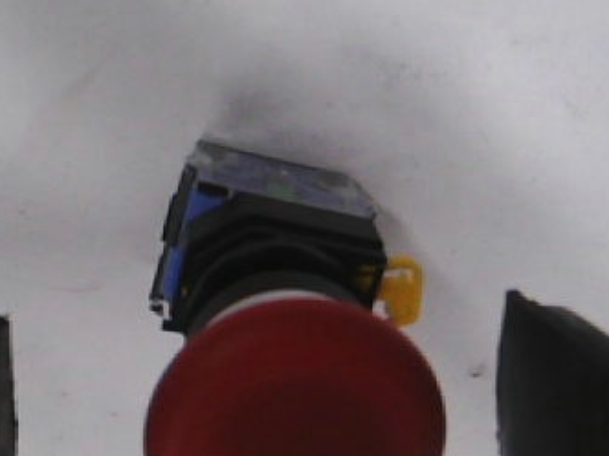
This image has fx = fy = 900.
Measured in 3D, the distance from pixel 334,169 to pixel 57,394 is 7.7 cm.
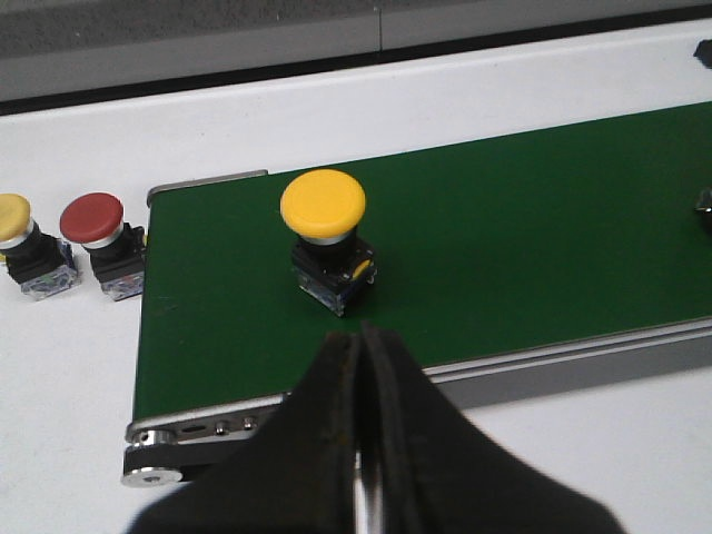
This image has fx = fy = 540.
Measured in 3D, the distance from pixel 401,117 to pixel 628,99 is 19.5 cm.
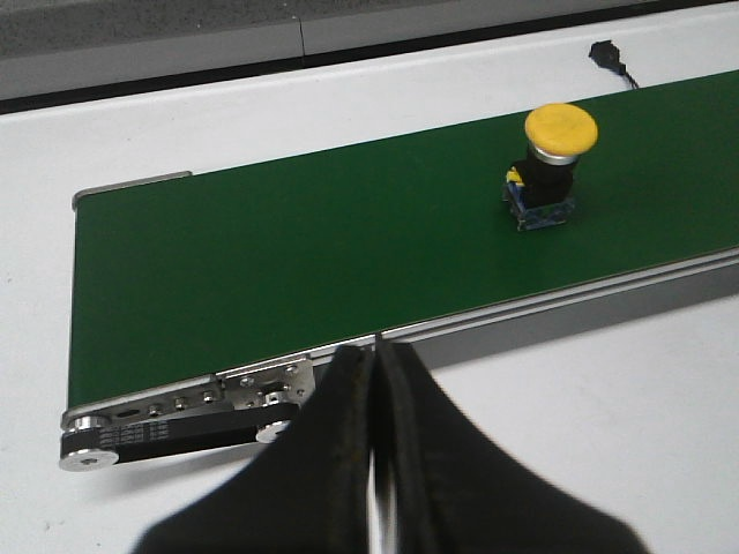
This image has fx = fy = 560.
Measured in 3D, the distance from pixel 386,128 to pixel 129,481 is 34.2 cm.
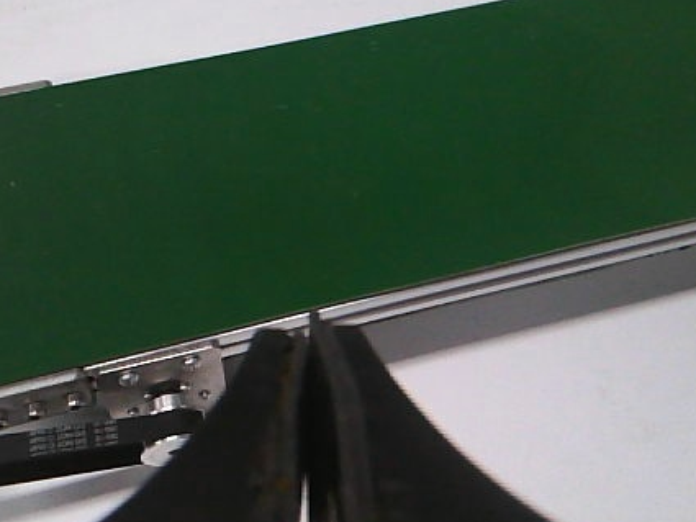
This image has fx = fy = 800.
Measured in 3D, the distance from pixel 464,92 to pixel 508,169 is 4.9 cm.
